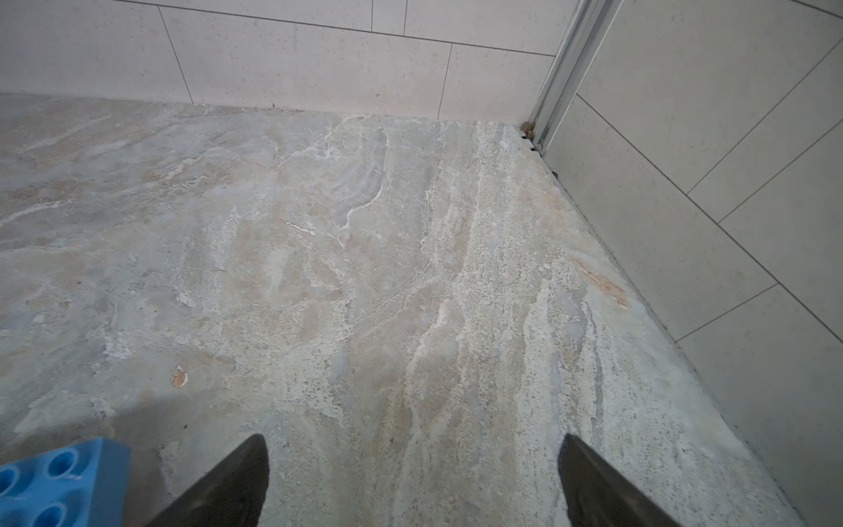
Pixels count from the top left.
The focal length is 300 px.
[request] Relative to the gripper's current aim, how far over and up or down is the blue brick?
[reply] 12.6 centimeters to the left, 2.3 centimeters down
